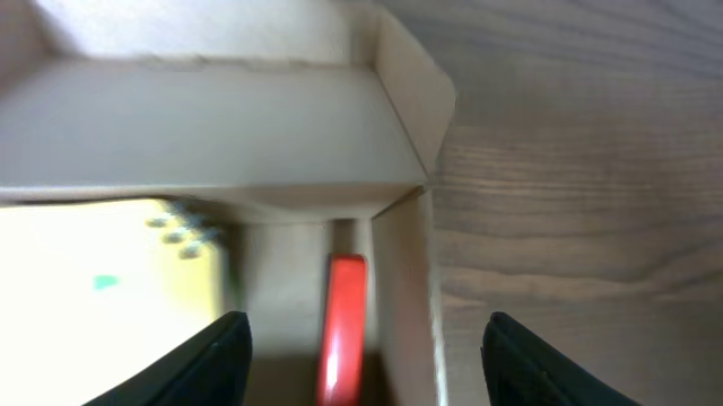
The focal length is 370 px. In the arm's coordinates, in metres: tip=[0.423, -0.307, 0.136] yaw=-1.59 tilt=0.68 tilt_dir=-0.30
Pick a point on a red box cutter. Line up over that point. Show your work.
Red box cutter: at (342, 345)
Where the gripper would land: (313, 298)
Offset right in the picture: about 0.012 m
Offset up in the picture: about -0.022 m
Picture right, in the arm's axes = (cos(yaw), sin(yaw)) = (cos(-1.59), sin(-1.59)) = (-0.019, -1.000)
Picture up, in the arm's axes = (-sin(yaw), cos(yaw)) = (1.000, -0.019)
Move = offset right * picture right + offset up * picture up = 0.012 * (-0.019, -1.000) + (-0.022) * (1.000, -0.019) = (-0.022, -0.012) m
Goal = tip + move = (0.423, -0.307) + (-0.022, -0.012) = (0.401, -0.319) m
Distance to move = sqrt((-0.022)^2 + (-0.012)^2) = 0.025 m
Lined up before the move (within 0.02 m)? 0.025 >= 0.02, so no
